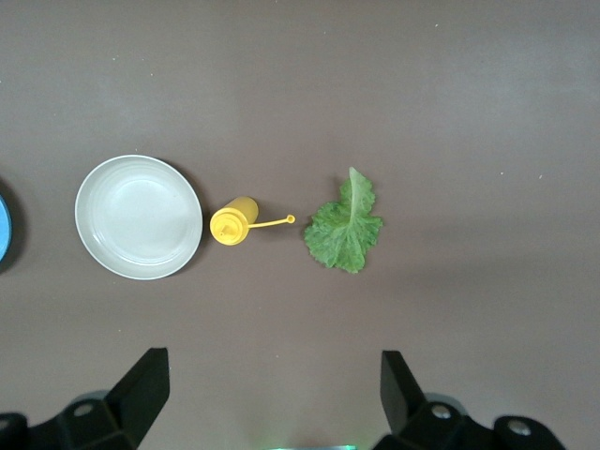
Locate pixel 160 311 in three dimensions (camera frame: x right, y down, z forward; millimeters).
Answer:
(-243, 146, 621)

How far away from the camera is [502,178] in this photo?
58.7 cm

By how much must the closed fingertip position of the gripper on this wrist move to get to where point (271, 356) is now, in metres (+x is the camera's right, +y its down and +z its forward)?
(-0.044, 0.171, 0.479)

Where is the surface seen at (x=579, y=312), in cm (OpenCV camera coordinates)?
(49.3, 15.3, 63.8)

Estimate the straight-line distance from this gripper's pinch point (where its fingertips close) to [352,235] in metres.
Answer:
0.430

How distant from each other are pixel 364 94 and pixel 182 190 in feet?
1.049

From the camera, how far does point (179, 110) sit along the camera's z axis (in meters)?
0.555

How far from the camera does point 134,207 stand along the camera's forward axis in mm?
579

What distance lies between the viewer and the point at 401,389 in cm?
11.8

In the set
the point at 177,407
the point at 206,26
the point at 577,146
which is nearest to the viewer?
the point at 206,26

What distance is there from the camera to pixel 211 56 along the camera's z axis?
0.540 meters

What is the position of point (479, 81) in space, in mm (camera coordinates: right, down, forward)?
(273, -225, 555)

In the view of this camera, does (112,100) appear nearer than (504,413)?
Yes

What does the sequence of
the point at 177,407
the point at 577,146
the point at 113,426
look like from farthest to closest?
the point at 177,407, the point at 577,146, the point at 113,426

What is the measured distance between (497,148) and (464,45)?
6.57 inches

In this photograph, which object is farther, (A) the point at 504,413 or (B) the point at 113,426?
(A) the point at 504,413

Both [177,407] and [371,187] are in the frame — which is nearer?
[371,187]

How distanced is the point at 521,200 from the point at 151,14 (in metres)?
0.646

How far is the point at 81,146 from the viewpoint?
562mm

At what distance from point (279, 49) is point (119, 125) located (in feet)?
0.893

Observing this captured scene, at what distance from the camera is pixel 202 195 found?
1.910 feet

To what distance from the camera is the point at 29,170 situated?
22.37 inches

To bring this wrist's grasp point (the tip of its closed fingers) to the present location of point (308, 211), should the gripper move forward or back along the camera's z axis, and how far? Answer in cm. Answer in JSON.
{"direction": "forward", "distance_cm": 42.8}

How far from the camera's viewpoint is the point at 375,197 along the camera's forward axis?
0.589 m

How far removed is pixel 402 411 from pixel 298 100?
0.508 metres

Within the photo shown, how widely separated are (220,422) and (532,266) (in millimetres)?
623

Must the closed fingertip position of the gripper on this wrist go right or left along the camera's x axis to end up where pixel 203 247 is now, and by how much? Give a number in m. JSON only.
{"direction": "left", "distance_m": 0.152}
